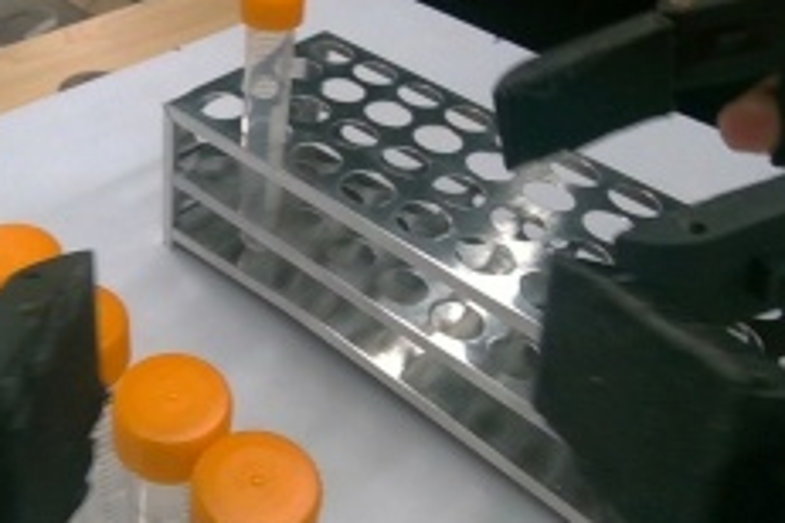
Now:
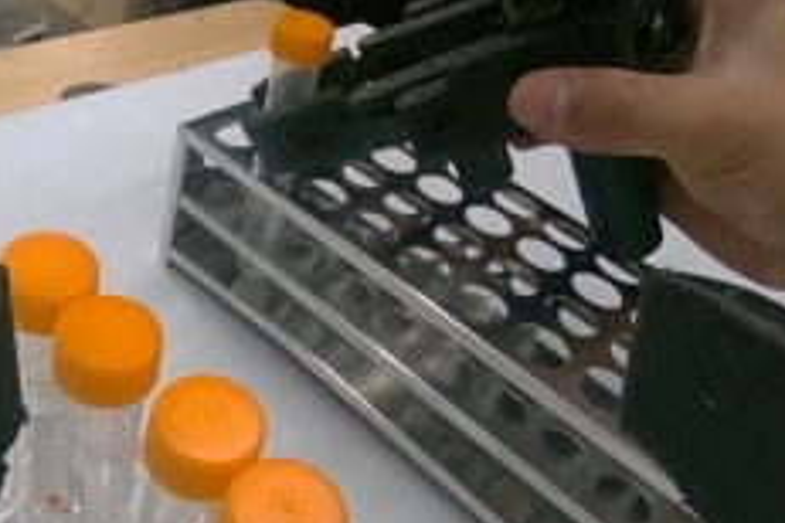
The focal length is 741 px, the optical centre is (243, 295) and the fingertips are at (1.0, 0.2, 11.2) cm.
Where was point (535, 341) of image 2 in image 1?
[544, 287]
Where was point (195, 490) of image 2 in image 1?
[163, 473]
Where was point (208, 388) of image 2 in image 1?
[171, 368]
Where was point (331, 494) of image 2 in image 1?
[302, 463]
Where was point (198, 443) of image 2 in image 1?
[161, 424]
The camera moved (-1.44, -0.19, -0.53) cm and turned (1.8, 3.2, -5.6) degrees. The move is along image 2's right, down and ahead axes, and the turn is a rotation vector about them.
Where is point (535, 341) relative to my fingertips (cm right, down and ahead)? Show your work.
Same point in image 1: (544, 287)
Lens distortion: small
With the camera's turn undone = (544, 287) rotated by (-1.8, -3.2, 5.6) degrees = (495, 337)
Shift in x = 495 - 535 = -40 px
Pixels from centre = 495 - 243 = 252 px
Depth = (focal length * move right - pixels from centre * move ahead) / shift = (741 * (-1.44) - 252 * (-0.53)) / (-40) = (-1067.04 - (-133.56)) / (-40) = -933.48 / (-40) = 23.3 cm
Right of the camera = (x - centre x) * depth / focal length = (535 - 243) * 23.3 / 741 = 9.2 cm
Down from the camera = (y - centre y) * depth / focal length = (341 - 295) * 23.3 / 741 = 1.4 cm
From the fingertips = (right, down, depth) - fingertips = (9.2, 1.4, 23.3) - (1.0, 0.2, 11.2) = (8.2, 1.2, 12.1) cm
If I closed now, would that point be between the fingertips? no
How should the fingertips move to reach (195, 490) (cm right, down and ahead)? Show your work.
Same point in image 1: (163, 473)
Lens distortion: small
With the camera's turn undone = (163, 473) rotated by (-1.8, -3.2, 5.6) degrees = (102, 489)
Shift in x = 102 - 195 = -93 px
Pixels from centre = 102 - 243 = -141 px
Depth = (focal length * move right - pixels from centre * move ahead) / shift = (741 * (-1.44) - (-141) * (-0.53)) / (-93) = (-1067.04 - 74.73) / (-93) = -1141.77 / (-93) = 12.3 cm
Right of the camera = (x - centre x) * depth / focal length = (195 - 243) * 12.3 / 741 = -0.8 cm
Down from the camera = (y - centre y) * depth / focal length = (490 - 295) * 12.3 / 741 = 3.2 cm
From the fingertips = (right, down, depth) - fingertips = (-0.8, 3.2, 12.3) - (1.0, 0.2, 11.2) = (-1.8, 3.0, 1.1) cm
If I closed now, would that point be between the fingertips? no
